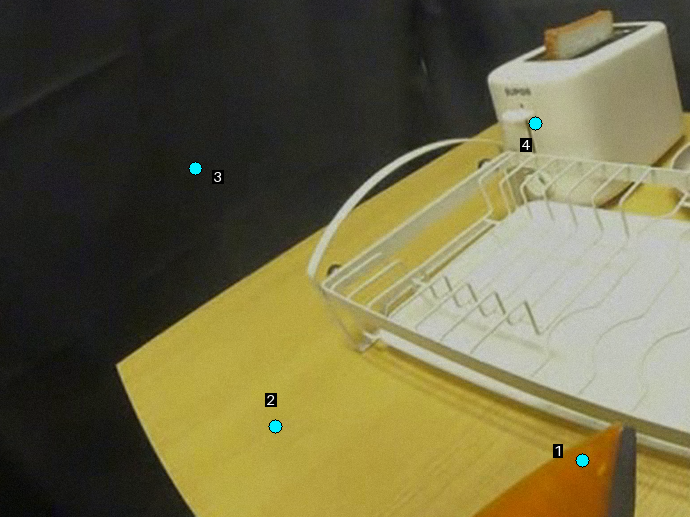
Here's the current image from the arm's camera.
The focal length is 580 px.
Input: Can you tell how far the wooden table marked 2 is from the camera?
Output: 47.1 centimeters
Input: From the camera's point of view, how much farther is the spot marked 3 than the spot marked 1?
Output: 78.8 centimeters
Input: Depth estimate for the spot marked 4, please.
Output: 49.3 centimeters
